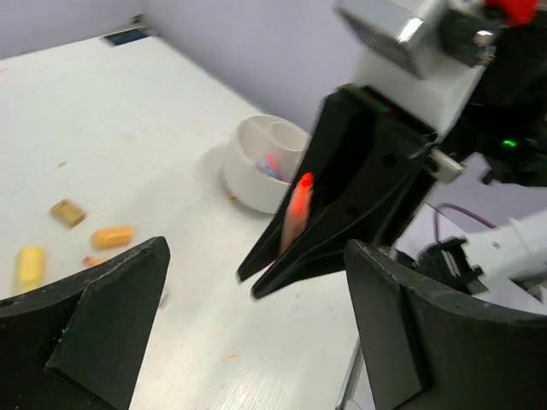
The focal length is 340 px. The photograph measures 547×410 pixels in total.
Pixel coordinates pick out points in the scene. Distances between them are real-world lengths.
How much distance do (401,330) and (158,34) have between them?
2.898ft

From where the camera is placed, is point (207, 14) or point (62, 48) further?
point (207, 14)

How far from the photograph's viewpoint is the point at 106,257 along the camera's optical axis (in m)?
0.408

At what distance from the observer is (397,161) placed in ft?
0.514

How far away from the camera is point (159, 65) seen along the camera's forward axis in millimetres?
680

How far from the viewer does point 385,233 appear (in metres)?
0.215

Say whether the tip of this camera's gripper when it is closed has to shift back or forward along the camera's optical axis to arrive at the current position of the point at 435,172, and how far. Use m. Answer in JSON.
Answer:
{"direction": "forward", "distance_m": 0.019}

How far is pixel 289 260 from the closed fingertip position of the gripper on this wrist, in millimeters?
49

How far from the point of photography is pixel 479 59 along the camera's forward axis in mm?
131

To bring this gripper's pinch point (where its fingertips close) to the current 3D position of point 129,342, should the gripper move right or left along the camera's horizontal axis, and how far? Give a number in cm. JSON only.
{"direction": "left", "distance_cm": 4.1}

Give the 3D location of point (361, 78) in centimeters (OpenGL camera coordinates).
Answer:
(5.1, 7.0, -18.1)

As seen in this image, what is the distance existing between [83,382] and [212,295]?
1.169ft

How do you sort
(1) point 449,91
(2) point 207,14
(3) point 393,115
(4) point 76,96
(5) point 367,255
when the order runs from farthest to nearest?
(2) point 207,14 → (4) point 76,96 → (3) point 393,115 → (1) point 449,91 → (5) point 367,255

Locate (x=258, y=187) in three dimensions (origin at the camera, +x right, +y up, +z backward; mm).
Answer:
(-12, 30, -483)

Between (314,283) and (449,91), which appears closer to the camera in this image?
(449,91)

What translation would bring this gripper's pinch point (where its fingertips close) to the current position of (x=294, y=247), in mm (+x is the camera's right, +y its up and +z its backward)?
(21, -6, -43)

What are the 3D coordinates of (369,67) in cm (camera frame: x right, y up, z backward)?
(5.3, 7.3, -17.3)

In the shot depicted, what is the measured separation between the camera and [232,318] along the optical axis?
427mm

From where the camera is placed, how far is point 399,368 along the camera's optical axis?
0.089m

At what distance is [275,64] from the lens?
71.3 centimetres

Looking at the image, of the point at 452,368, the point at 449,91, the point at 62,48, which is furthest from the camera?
the point at 62,48

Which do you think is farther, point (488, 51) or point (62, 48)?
point (62, 48)

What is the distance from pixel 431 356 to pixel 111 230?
41.3 cm

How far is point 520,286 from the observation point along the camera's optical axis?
0.720 metres

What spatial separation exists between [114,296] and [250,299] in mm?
366

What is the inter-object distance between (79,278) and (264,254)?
0.125 meters

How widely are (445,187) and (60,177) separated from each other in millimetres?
711
